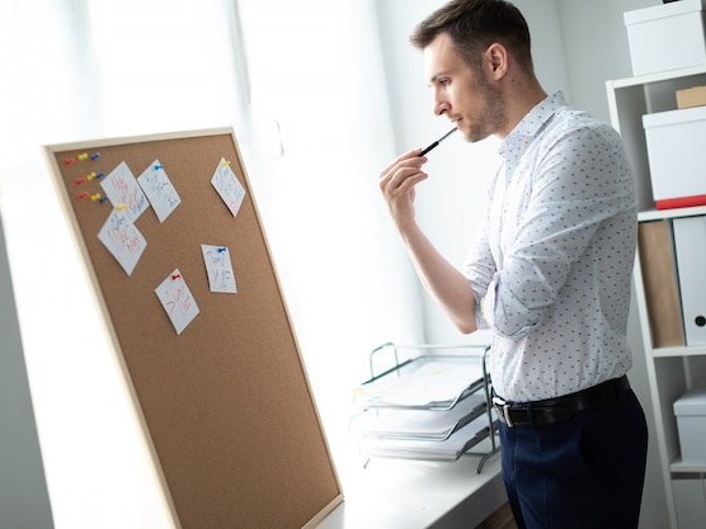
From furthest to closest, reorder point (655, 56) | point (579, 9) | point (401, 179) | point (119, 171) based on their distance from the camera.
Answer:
point (579, 9) > point (655, 56) > point (401, 179) > point (119, 171)

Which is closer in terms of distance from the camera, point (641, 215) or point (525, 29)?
point (525, 29)

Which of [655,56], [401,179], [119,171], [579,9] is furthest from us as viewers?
[579,9]

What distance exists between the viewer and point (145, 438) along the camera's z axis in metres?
1.62

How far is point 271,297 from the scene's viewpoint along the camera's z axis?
2017 millimetres

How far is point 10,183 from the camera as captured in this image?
5.84ft

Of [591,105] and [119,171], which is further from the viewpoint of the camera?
[591,105]

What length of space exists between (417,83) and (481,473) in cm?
126

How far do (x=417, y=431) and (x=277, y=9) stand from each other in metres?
1.17

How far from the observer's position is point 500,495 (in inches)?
91.5

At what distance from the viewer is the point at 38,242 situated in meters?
1.79

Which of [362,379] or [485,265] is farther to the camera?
[362,379]

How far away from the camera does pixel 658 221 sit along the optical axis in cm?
260

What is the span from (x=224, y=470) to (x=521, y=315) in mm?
636

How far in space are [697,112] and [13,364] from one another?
1840 mm

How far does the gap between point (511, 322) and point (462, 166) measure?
120cm

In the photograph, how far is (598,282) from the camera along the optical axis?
1.83m

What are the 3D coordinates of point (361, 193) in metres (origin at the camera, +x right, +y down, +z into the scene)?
(0.02, -0.21, 2.77)

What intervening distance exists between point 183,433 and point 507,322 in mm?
642

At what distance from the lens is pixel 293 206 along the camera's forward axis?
8.21 feet

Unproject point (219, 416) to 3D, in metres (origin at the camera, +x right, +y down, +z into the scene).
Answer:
(-0.26, 0.29, 1.79)

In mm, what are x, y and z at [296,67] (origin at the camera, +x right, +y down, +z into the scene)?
(-154, -538, 2537)

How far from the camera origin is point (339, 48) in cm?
271
